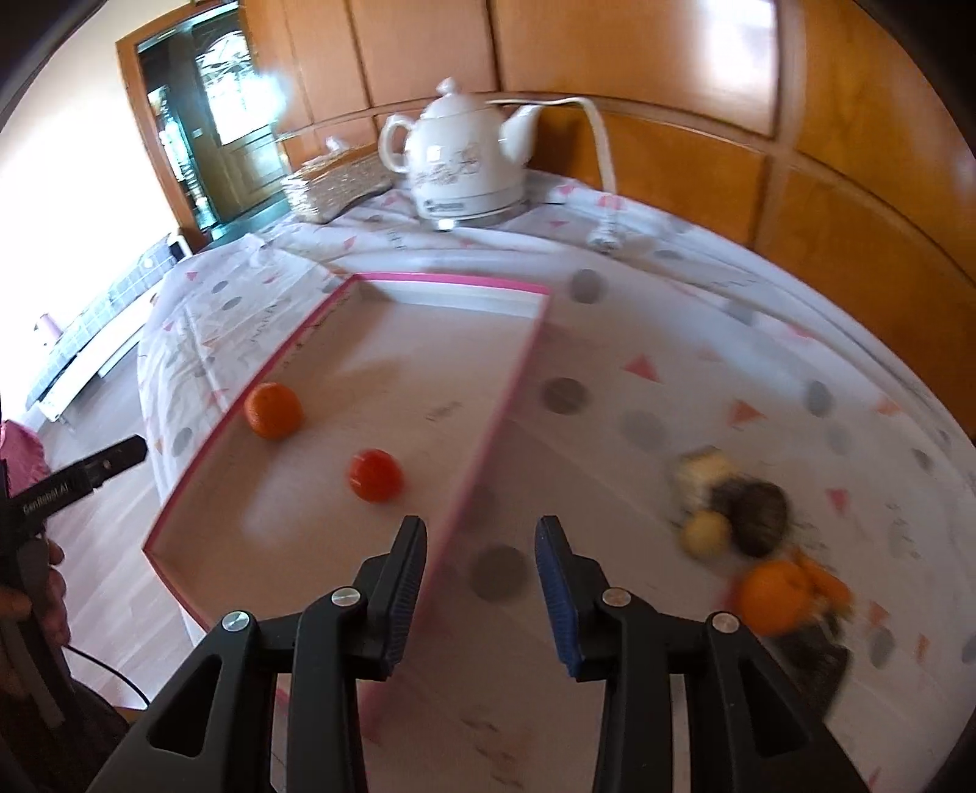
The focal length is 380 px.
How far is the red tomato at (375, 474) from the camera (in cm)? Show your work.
Real span ≈ 2.9 cm
Opposite edges: (375, 449), (375, 502)
Span in the image = 502 − 449 = 53 px
Distance from the camera = focal length × real span / span in the image = 380 × 2.9 / 53 = 20.8 cm
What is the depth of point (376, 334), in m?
0.297
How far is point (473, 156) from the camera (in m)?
0.343
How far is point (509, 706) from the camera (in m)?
0.137
